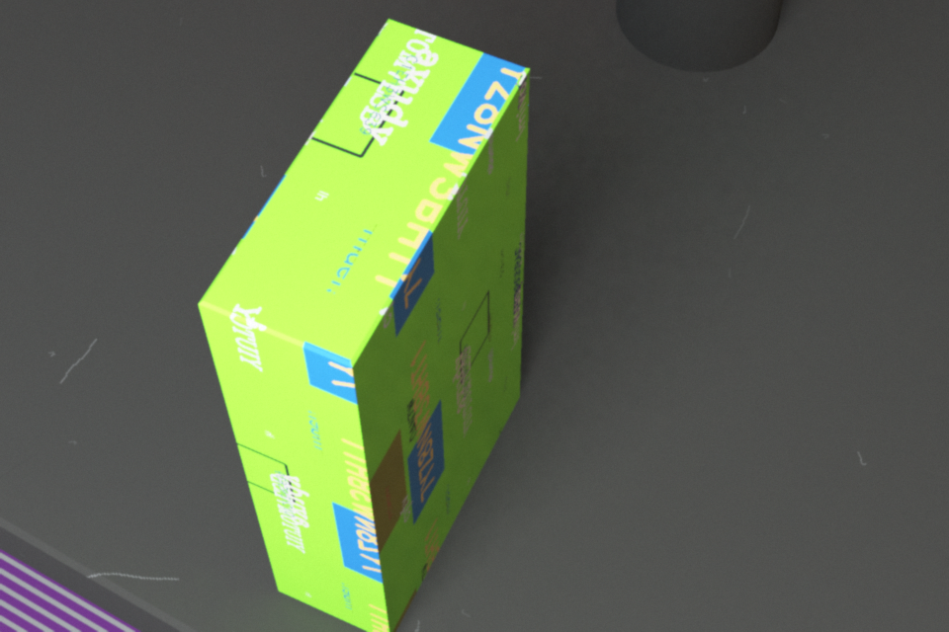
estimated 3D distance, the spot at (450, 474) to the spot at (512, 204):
9 cm
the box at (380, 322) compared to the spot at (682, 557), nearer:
The box at (380, 322)
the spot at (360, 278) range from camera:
35 cm
